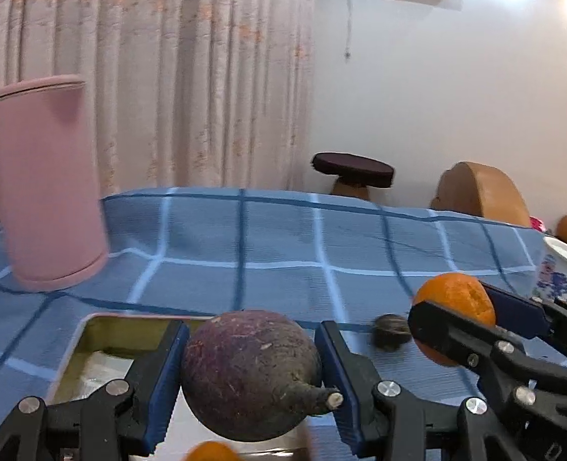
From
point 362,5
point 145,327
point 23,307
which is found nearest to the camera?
point 145,327

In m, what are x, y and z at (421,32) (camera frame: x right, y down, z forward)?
(1.171, -1.621, 1.983)

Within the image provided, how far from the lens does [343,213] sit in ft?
1.45

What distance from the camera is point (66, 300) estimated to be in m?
0.26

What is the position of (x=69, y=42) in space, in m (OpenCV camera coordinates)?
(-0.658, -0.623, 0.681)

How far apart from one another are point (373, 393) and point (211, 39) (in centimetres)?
154.7

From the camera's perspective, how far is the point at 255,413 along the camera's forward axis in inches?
3.14

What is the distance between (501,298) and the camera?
131 millimetres

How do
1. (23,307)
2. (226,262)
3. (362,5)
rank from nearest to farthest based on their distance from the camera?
1. (23,307)
2. (226,262)
3. (362,5)

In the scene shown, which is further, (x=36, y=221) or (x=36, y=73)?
(x=36, y=73)

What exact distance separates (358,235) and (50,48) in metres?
0.97

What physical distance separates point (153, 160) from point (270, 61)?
3.964 ft

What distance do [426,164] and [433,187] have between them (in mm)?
208

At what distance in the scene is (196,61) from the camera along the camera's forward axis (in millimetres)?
1200

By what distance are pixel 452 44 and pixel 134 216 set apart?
8.805ft

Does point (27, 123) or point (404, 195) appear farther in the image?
point (404, 195)

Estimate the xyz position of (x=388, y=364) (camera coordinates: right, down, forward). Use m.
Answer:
(0.094, 0.115, 0.244)

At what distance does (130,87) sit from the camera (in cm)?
99.6

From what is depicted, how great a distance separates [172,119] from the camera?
1240 mm

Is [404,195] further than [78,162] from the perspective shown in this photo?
Yes

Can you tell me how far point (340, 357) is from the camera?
0.301 ft

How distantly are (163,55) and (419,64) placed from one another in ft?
6.62

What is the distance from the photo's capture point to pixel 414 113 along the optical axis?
2294 mm
